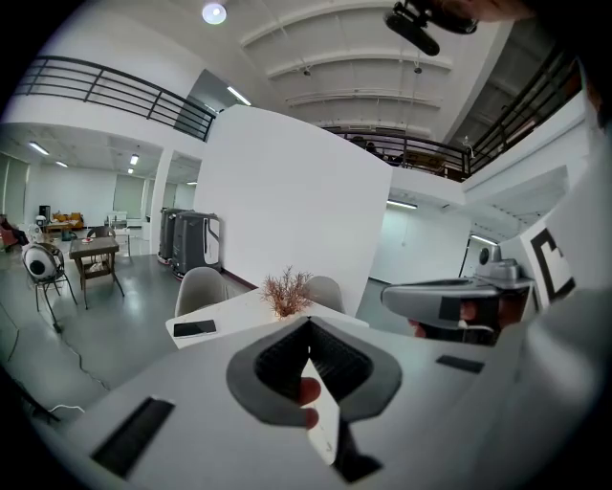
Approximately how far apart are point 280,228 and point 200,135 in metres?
3.563

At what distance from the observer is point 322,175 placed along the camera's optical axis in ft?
5.351

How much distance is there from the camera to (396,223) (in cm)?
364.1

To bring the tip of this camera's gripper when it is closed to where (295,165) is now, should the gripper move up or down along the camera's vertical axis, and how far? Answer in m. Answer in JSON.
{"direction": "up", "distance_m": 1.132}

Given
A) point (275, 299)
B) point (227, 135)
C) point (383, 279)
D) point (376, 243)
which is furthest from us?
point (383, 279)

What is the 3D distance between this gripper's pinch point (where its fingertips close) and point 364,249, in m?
1.531

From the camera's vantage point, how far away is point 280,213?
189.2 centimetres

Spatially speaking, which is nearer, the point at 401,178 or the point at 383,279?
the point at 401,178

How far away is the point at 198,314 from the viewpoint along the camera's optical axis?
503mm

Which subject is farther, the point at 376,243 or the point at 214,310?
the point at 376,243

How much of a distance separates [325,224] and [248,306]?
1.248m

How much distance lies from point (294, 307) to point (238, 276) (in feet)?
6.921

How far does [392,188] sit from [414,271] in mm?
2454

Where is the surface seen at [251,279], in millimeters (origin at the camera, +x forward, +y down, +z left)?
(2199, 541, 908)

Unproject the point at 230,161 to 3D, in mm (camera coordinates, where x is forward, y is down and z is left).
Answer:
(2268, -1579, 1420)

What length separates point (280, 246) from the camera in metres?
1.926

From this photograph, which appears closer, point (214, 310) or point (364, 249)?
point (214, 310)

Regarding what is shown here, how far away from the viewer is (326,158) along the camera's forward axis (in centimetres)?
159.4

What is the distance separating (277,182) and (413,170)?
2.672 m

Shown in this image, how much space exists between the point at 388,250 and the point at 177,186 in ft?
30.978

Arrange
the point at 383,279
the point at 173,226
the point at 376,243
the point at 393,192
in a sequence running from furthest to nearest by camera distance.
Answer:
the point at 383,279, the point at 393,192, the point at 173,226, the point at 376,243

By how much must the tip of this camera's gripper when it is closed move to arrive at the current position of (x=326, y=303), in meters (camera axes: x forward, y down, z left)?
(0.962, 0.394, -0.139)

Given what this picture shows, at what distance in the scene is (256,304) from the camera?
2.320 ft

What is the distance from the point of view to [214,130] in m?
2.508

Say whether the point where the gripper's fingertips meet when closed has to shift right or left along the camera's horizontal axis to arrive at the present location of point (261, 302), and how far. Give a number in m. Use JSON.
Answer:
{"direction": "left", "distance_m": 0.258}

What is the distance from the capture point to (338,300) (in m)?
1.063

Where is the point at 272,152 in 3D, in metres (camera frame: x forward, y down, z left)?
(1.905, -1.401, 0.531)
